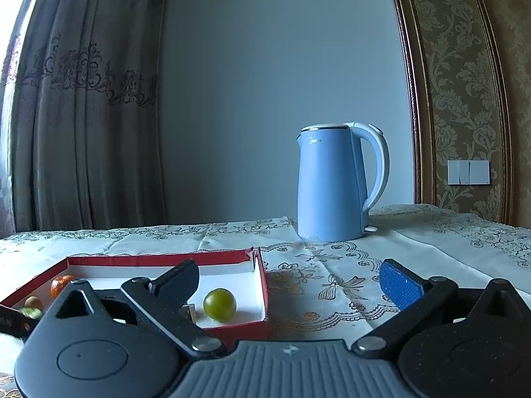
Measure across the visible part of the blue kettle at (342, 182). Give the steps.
True size ≈ 17.6 cm
Edge pixels: (298, 182), (387, 182)
Size in pixels = 387 - 298 = 89 px
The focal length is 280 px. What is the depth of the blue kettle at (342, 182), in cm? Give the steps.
Depth = focal length · true size / size in pixels = 280 · 17.6 / 89 = 55.4 cm
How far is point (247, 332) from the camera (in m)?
0.204
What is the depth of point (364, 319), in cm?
25.3
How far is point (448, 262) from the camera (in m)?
0.365
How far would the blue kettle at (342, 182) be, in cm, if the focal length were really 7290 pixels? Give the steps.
Depth = focal length · true size / size in pixels = 7290 · 17.6 / 89 = 1441.6 cm
